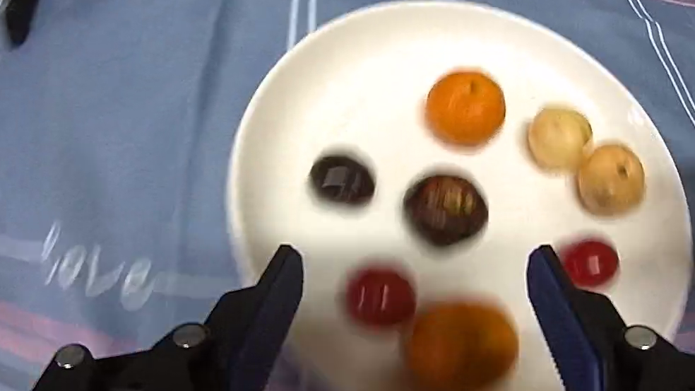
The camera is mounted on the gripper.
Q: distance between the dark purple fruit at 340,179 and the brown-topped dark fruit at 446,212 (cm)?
~5.2 cm

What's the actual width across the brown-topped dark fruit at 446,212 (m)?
~0.037 m

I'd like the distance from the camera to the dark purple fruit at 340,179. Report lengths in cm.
~19.9 cm

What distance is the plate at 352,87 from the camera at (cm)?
~25.1 cm

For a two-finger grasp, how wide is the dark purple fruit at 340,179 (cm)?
~3.1 cm

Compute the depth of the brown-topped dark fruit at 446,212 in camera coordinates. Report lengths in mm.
~201 mm

